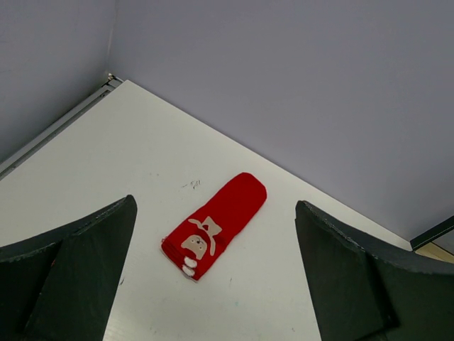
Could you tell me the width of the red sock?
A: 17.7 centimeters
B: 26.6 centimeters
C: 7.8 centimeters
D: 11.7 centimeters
C: 7.8 centimeters
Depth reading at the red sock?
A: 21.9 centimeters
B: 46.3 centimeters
B: 46.3 centimeters
